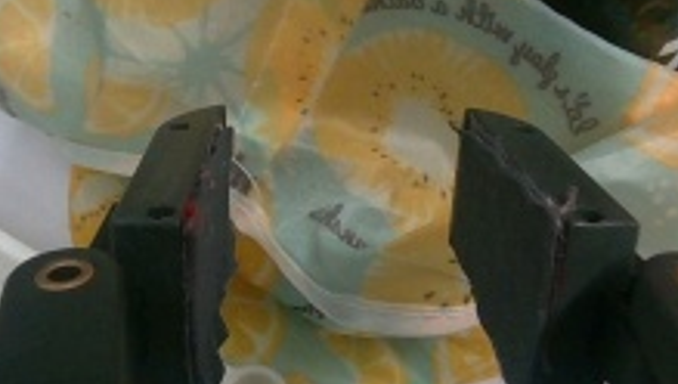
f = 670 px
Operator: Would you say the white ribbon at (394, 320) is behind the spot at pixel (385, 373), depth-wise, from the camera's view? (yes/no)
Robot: no
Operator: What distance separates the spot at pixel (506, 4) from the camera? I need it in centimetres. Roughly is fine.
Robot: 12 cm
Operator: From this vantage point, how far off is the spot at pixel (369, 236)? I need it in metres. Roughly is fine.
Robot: 0.13 m
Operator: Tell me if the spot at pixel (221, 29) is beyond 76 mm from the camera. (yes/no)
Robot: yes
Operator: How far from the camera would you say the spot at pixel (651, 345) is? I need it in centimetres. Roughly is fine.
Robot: 7 cm
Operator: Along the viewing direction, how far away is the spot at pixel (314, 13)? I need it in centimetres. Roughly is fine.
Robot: 13 cm
